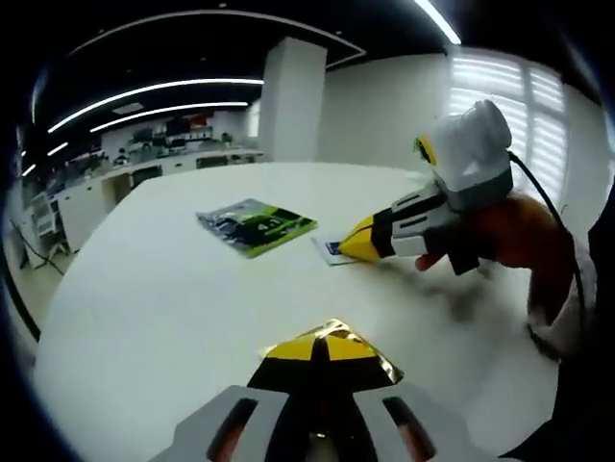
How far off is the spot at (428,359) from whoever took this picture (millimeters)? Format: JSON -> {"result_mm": 110}
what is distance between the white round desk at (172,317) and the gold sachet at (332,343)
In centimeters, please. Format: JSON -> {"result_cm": 12.1}
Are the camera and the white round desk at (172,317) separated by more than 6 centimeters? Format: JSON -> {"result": true}
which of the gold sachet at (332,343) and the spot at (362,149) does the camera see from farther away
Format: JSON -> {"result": "spot at (362,149)"}
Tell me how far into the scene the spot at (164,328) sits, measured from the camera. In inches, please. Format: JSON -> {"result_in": 4.3}
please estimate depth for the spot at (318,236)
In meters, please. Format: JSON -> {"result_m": 0.262}
